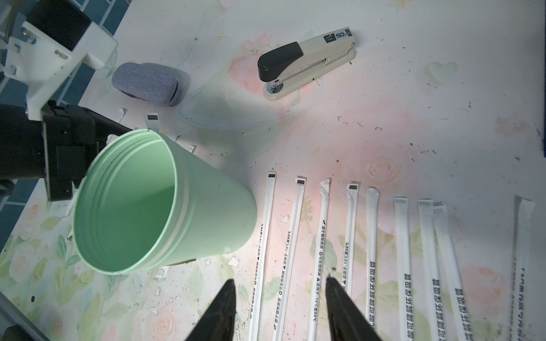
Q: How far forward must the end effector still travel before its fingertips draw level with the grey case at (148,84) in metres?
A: 0.335 m.
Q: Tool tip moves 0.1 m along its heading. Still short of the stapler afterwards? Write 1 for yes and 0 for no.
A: 1
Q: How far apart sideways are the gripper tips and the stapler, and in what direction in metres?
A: Right by 0.028 m.
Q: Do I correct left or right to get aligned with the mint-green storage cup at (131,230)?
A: Left.
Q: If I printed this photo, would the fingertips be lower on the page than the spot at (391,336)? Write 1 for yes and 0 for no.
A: 0.
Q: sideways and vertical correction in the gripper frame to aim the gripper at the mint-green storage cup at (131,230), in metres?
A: Left by 0.155 m, down by 0.050 m.
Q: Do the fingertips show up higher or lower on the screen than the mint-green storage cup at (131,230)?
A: Lower.
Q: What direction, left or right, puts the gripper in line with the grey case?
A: Left.
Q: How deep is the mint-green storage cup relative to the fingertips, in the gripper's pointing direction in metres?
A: 0.095 m.
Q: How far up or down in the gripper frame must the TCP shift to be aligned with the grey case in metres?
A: Up by 0.072 m.
